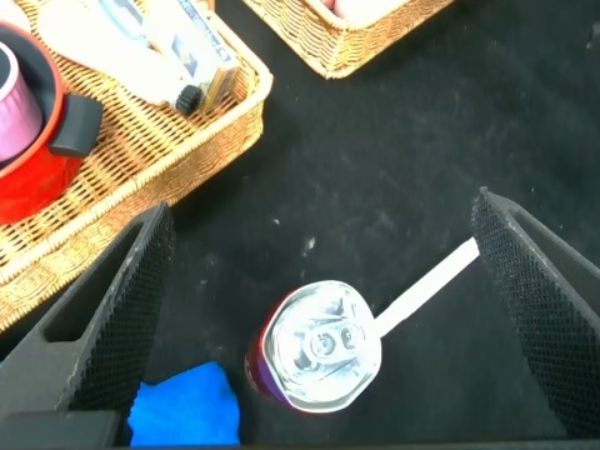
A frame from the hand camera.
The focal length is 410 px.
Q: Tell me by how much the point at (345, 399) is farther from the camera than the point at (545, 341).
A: 7.9 cm
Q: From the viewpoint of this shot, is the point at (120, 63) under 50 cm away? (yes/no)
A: yes
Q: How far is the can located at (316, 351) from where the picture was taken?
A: 17.2 cm
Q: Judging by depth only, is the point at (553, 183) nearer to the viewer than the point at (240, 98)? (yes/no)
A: no
